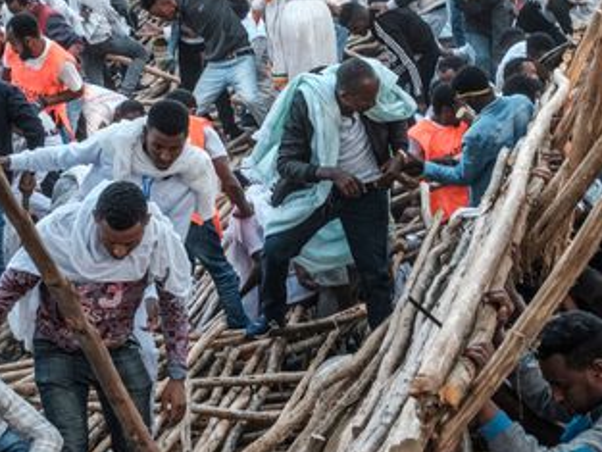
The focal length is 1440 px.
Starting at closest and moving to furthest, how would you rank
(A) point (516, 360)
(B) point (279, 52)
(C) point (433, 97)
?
(A) point (516, 360)
(C) point (433, 97)
(B) point (279, 52)

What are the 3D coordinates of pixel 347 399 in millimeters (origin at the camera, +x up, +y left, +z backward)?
(-601, -160, -4998)

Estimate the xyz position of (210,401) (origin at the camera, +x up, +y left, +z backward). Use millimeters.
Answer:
(-738, 380, -6094)

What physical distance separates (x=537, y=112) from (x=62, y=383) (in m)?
2.96

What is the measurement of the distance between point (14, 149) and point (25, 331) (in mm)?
3654

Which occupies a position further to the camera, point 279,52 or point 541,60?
point 279,52

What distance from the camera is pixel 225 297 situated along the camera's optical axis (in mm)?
6878

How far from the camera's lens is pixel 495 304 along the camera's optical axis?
463cm

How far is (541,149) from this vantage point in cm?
612

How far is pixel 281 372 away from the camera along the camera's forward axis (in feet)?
20.7

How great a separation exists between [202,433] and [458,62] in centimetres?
431

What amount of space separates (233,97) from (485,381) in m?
7.21

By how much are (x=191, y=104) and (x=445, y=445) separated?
4.63 meters

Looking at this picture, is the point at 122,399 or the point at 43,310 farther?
the point at 43,310

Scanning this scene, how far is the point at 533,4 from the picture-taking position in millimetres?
10091

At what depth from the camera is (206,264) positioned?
6.87 meters

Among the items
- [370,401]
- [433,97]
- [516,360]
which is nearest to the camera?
[516,360]

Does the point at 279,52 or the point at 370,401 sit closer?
the point at 370,401

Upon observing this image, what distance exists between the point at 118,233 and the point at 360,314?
2.08 m

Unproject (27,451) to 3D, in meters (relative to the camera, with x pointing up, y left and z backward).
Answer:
(-0.69, 0.84, -4.46)

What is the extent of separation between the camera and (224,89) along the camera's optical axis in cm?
1006

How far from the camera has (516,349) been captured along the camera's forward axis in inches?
159

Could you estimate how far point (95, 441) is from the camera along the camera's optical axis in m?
5.88
